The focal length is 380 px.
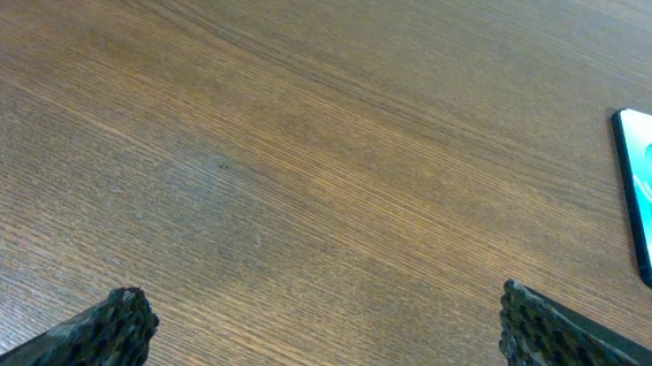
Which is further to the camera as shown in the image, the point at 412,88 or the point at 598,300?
the point at 412,88

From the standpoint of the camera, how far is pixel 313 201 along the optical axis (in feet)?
0.74

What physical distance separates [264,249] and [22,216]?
124 millimetres

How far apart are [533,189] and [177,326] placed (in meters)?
0.24

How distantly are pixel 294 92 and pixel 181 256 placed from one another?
134 mm

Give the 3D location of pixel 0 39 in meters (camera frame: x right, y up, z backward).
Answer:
(-0.214, 0.094, -0.244)

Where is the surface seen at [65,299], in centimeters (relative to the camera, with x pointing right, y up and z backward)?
(-12.3, -5.5, -17.7)

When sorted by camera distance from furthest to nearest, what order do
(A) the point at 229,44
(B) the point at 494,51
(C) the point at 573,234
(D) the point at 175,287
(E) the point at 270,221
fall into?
(B) the point at 494,51 > (A) the point at 229,44 > (C) the point at 573,234 > (E) the point at 270,221 > (D) the point at 175,287

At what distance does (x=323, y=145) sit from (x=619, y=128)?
0.24 meters

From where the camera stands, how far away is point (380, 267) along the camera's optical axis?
0.693ft

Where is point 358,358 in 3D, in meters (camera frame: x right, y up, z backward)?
(0.016, -0.087, -0.186)

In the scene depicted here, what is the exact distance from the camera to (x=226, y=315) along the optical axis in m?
0.18

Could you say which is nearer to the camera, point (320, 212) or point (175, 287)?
point (175, 287)

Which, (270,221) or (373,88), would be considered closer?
(270,221)

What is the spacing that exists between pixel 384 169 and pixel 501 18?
0.23 meters

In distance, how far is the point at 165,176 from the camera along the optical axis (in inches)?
8.52

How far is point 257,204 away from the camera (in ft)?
0.71

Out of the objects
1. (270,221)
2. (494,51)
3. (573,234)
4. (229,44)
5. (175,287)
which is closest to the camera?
(175,287)

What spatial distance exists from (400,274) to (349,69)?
15.9 centimetres

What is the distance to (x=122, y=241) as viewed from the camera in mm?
194

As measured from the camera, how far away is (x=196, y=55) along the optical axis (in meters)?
0.27

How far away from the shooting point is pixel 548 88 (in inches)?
12.40

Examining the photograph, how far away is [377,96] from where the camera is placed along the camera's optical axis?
276 millimetres
